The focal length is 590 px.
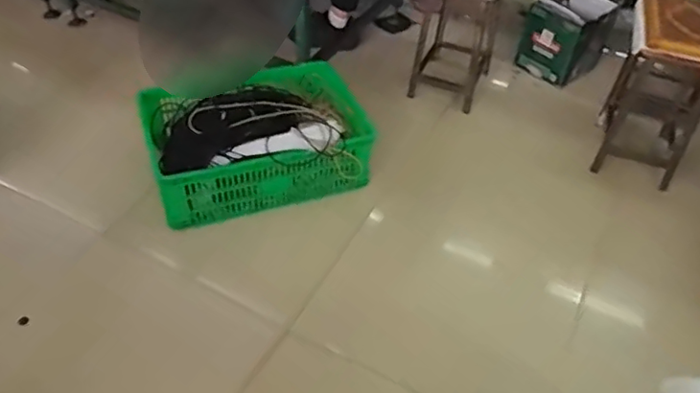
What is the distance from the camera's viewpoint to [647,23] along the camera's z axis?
165.3 cm

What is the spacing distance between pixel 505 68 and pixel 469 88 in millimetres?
466

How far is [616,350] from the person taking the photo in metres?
1.50

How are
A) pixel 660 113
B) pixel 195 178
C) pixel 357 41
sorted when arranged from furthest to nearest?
1. pixel 357 41
2. pixel 660 113
3. pixel 195 178

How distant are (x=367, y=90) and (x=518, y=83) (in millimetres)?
698

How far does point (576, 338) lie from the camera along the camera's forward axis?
1.50m

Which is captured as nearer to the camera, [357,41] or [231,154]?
[231,154]

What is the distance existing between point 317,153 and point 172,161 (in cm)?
45.6

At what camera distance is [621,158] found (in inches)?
78.10

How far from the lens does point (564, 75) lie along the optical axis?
229.6 centimetres

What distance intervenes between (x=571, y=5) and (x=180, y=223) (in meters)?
1.86

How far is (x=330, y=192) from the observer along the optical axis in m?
1.81

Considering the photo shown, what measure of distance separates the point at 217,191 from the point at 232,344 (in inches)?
20.28

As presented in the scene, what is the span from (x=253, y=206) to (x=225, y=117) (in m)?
0.27

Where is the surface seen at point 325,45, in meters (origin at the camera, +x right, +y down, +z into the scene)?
(-0.100, -0.617, 2.420)

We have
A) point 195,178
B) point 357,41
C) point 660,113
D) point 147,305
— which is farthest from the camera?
point 357,41

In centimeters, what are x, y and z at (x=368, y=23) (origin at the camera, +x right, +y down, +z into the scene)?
(8.0, -73.9, 252.8)

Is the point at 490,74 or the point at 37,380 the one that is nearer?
the point at 37,380

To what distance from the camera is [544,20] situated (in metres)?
2.31

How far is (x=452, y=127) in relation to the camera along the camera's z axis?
82.68 inches

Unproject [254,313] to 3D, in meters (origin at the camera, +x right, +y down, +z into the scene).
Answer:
(-0.297, 0.366, 1.845)

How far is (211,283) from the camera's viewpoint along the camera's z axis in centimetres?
179.5

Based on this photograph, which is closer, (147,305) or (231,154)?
(231,154)
